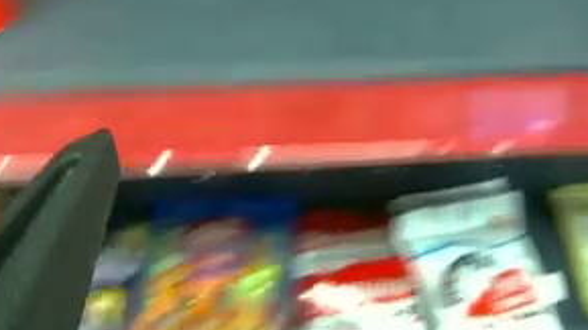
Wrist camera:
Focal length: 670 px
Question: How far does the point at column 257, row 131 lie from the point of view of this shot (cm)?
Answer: 35.4 cm.

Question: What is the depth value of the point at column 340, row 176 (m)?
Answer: 0.802 m.

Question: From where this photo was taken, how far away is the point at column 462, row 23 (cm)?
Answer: 38.4 cm.

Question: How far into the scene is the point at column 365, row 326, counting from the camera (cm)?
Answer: 67.4 cm.

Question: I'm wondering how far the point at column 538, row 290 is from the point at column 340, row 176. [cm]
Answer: 26.0 cm.

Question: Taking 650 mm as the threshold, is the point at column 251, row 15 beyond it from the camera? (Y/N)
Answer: N.

